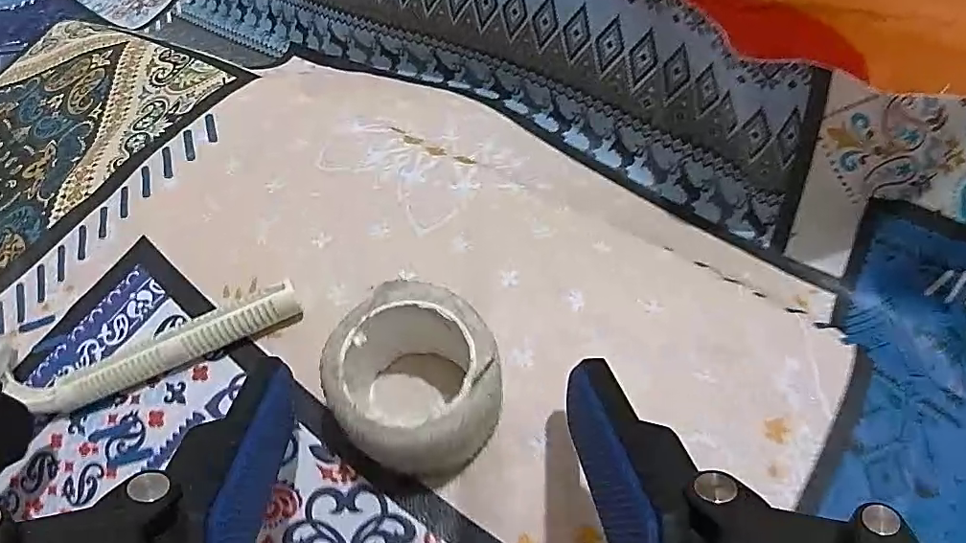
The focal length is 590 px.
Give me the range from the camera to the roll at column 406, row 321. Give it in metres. I'd say 0.126 metres.
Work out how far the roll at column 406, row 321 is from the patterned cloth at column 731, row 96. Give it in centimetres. Around 14.6 centimetres, point to point.
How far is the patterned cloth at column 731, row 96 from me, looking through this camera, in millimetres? 188 millimetres.
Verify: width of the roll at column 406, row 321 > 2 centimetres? yep
